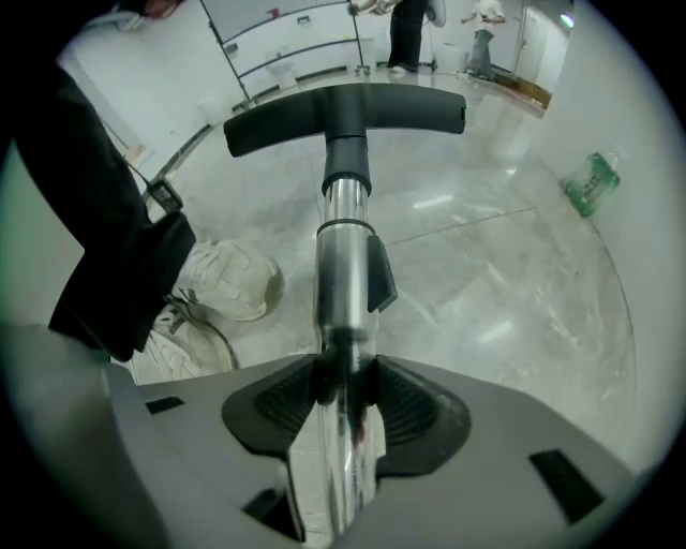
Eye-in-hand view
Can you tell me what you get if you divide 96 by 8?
Dividing 96 by 8 gives 12.
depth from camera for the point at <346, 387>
Maybe 0.092 m.
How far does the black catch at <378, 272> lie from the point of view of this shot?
0.106 m.
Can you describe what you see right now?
I see a shiny metal tube with a black T-shaped end between my gripper's fingers, above a glossy pale floor, with a person's white shoes and dark trousers on the left and other people in the background.
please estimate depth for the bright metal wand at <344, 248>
It's 0.105 m away.
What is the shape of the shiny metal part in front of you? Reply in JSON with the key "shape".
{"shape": "cylindrical"}
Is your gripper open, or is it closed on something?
Closed on something
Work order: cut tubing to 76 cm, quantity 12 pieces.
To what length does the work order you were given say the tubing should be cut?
The tubing should be cut to 76 cm.
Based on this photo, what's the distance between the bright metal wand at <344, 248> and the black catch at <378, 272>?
About 0.028 m.
